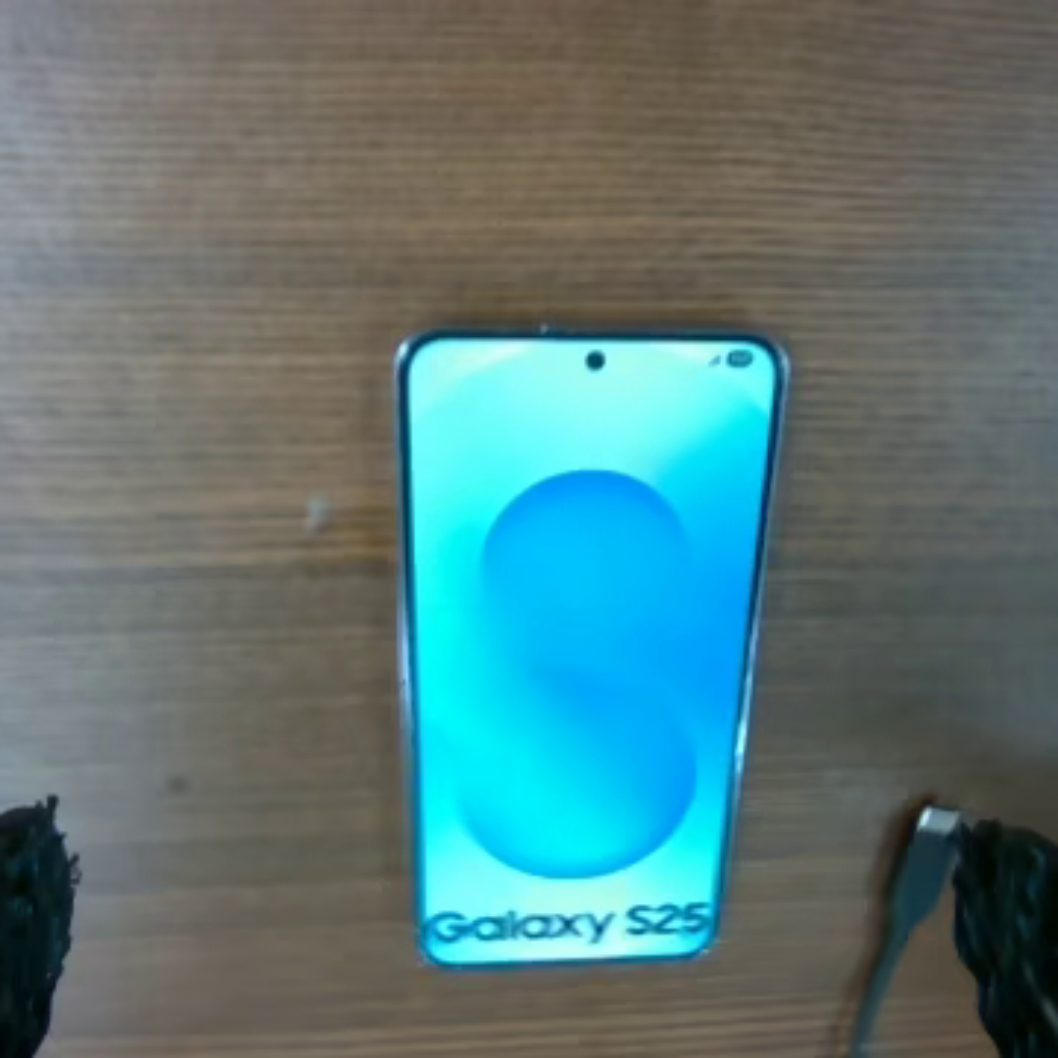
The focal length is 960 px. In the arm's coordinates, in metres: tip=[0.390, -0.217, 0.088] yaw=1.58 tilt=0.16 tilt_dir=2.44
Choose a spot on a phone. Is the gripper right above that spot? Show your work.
Phone: at (586, 439)
Going straight down, the gripper lands at: (479, 547)
Gap right in the image ≈ 0.019 m
Gap up in the image ≈ 0.022 m
Image right, in the arm's axes = (cos(yaw), sin(yaw)) = (cos(1.58), sin(1.58)) = (-0.009, 1.000)
Image up, in the arm's axes = (-sin(yaw), cos(yaw)) = (-1.000, -0.009)
Move = gap right × image right + gap up × image up = 0.019 × (-0.009, 1.000) + 0.022 × (-1.000, -0.009) = (-0.022, 0.019) m
Target = tip + move = (0.390, -0.217) + (-0.022, 0.019) = (0.368, -0.198) m
Length of the move = √((-0.022)² + 0.019²) = 0.029 m
Lined up (within 0.02 m)? 0.029 ≥ 0.02, so no
